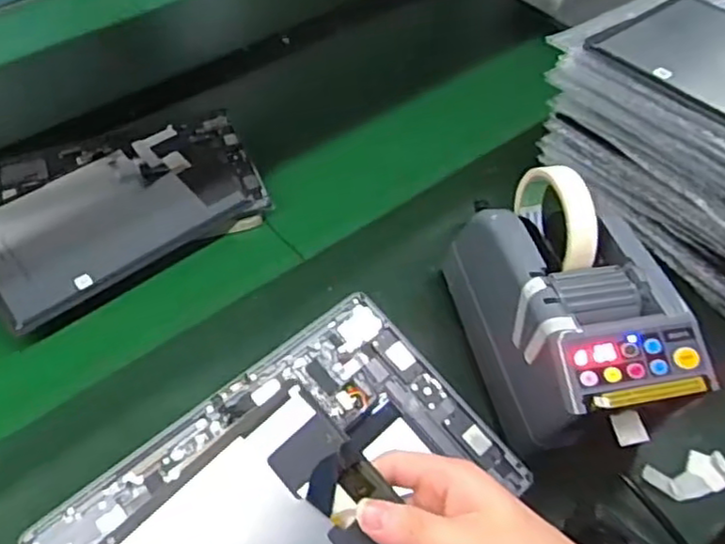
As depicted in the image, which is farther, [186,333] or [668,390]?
[186,333]

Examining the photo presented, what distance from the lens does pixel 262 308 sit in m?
0.621

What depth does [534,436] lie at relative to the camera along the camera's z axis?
0.510 m

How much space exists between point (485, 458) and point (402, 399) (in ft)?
0.212

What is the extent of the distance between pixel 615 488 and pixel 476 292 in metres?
0.183

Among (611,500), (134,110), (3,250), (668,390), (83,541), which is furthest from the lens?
(134,110)

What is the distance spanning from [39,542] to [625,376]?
0.370m

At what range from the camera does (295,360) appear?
17.67 inches

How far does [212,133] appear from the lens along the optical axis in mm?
741

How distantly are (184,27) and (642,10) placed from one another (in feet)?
2.228

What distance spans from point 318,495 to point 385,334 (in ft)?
0.465

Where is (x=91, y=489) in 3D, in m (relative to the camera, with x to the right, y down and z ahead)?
(-0.150, 0.120, 0.377)

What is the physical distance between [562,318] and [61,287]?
16.73 inches

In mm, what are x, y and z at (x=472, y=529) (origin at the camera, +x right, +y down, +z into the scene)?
(54, 128, 353)

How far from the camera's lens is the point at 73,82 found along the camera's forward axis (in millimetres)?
1009

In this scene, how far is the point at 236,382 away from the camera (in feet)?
1.414

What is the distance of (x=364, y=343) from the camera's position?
0.469 metres

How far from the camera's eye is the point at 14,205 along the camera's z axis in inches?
26.50

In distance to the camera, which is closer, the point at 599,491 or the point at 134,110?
the point at 599,491

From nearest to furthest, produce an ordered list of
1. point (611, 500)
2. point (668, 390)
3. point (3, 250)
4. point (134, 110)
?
point (668, 390) < point (611, 500) < point (3, 250) < point (134, 110)

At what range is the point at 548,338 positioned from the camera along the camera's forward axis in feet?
1.565

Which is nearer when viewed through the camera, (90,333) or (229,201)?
(90,333)

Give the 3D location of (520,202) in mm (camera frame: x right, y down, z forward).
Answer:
(132, -59, 581)
